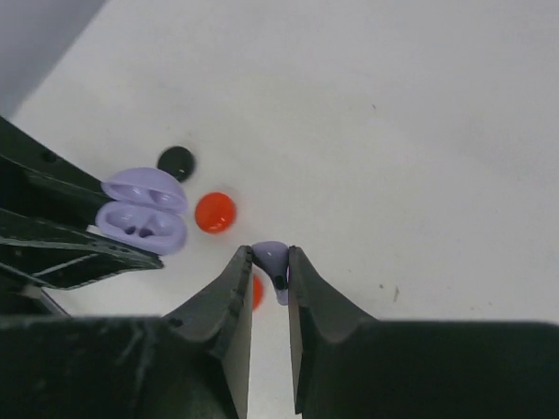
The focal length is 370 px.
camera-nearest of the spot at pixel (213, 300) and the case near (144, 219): the spot at pixel (213, 300)
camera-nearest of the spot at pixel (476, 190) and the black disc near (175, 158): the spot at pixel (476, 190)
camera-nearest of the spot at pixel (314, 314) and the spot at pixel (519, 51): the spot at pixel (314, 314)
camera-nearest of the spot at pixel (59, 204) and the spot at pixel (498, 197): the spot at pixel (59, 204)
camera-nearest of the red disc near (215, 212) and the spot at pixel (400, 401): the spot at pixel (400, 401)
